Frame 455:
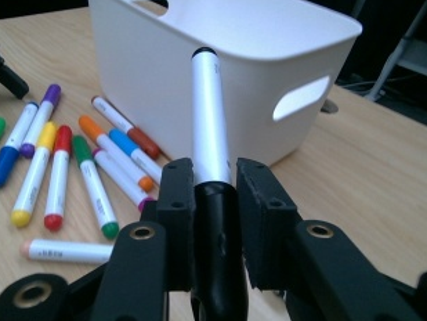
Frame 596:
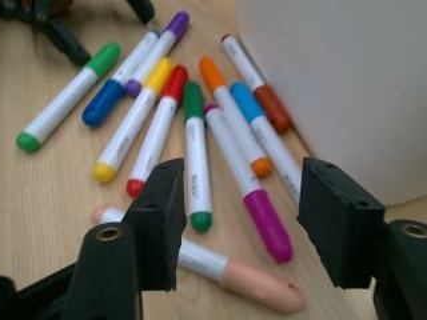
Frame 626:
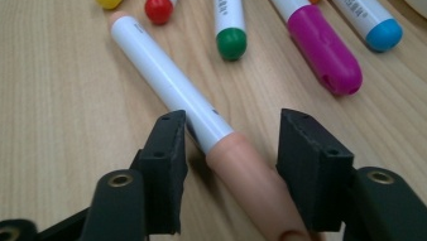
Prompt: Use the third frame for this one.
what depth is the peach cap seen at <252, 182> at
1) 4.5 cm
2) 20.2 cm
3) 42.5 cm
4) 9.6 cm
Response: 4

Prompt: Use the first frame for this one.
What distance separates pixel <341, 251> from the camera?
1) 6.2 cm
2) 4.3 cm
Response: 1

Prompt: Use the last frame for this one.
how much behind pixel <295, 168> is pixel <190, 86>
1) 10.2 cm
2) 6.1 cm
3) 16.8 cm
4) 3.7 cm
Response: 4

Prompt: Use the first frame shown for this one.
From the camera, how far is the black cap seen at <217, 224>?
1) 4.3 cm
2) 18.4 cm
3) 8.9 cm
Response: 3

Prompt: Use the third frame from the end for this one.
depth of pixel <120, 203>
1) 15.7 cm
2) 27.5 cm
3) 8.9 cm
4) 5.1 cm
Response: 2

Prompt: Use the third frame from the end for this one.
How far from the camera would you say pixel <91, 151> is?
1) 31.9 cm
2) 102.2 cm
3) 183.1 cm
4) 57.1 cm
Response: 1

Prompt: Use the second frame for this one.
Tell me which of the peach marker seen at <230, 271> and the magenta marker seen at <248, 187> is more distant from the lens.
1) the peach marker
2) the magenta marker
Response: 2

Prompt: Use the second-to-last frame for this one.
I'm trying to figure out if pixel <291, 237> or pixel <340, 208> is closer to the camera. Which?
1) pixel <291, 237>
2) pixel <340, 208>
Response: 2

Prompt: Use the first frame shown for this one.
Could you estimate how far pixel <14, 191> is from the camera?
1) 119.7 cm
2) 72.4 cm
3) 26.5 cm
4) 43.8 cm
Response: 3

